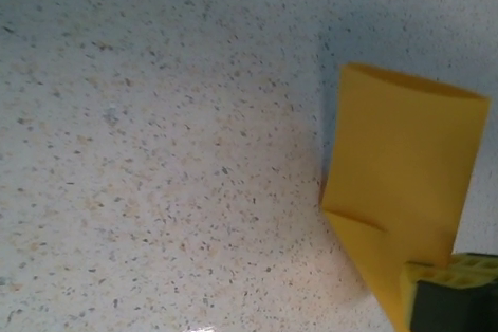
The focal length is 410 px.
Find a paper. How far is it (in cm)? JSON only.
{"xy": [409, 130], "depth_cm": 24.2}
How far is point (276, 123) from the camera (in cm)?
26.8
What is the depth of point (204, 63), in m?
0.23
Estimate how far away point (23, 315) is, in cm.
18.7
